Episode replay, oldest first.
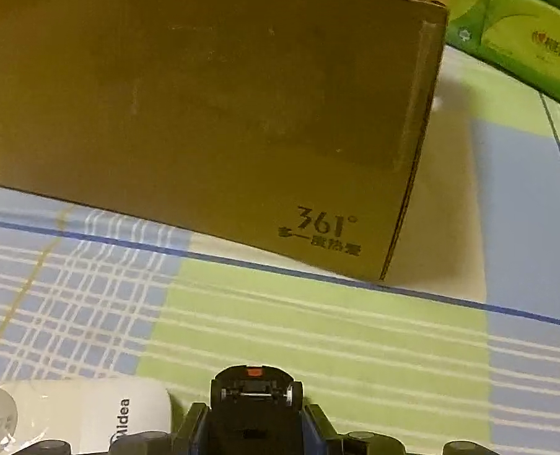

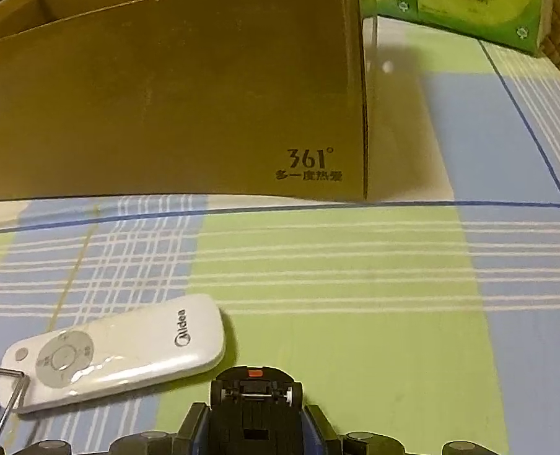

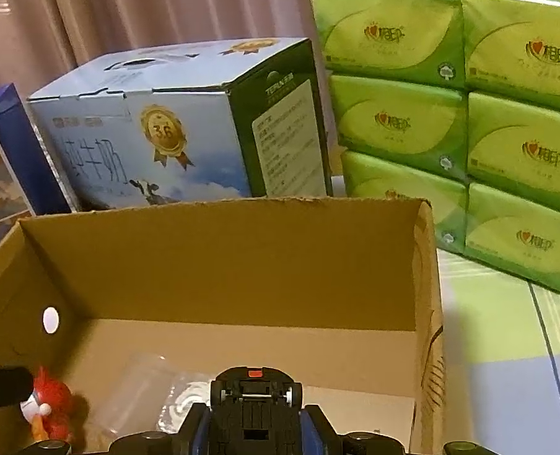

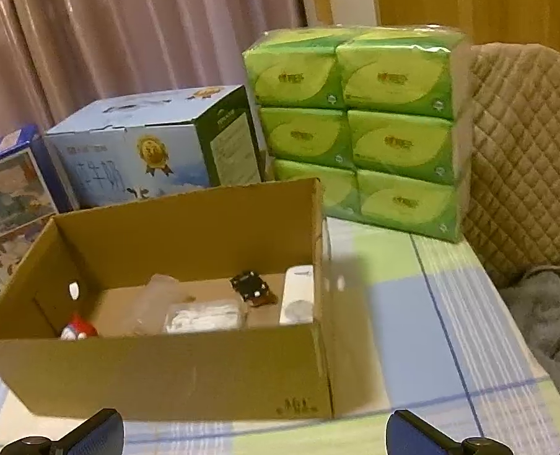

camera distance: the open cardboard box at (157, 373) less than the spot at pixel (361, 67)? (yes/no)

Yes.

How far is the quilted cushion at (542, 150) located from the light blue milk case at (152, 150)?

60.0 cm.

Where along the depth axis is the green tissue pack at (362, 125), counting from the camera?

53.2 cm.

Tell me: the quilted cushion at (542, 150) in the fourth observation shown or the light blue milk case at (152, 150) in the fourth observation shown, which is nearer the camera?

The light blue milk case.

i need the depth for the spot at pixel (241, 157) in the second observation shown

25.4 cm.

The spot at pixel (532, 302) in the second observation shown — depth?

19.6 cm.

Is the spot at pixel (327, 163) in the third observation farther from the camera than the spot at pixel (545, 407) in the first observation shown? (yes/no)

Yes.

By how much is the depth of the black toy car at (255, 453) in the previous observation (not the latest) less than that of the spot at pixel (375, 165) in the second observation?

16.4 cm.

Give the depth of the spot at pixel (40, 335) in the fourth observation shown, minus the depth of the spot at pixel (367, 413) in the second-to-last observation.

16.9 cm.

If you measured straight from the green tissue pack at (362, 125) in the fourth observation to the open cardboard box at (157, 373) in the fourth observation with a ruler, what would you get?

35.6 cm.

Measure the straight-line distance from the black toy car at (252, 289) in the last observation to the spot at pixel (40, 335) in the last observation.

24.9 cm.

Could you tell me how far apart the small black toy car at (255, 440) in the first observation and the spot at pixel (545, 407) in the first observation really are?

12.7 cm.

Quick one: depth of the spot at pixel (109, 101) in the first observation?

17.7 cm.

